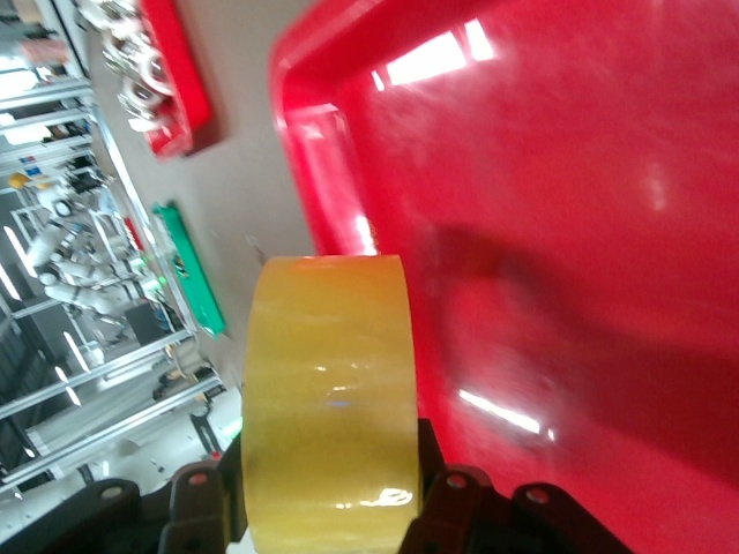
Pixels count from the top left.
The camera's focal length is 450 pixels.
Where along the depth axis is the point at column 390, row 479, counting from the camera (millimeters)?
115 mm
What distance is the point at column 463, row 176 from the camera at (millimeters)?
181 mm
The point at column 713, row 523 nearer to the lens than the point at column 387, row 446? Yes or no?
no
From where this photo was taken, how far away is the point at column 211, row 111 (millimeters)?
444 mm
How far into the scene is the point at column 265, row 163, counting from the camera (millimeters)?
376 mm
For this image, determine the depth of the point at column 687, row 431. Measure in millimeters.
142 mm
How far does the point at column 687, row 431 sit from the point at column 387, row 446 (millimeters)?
101 mm
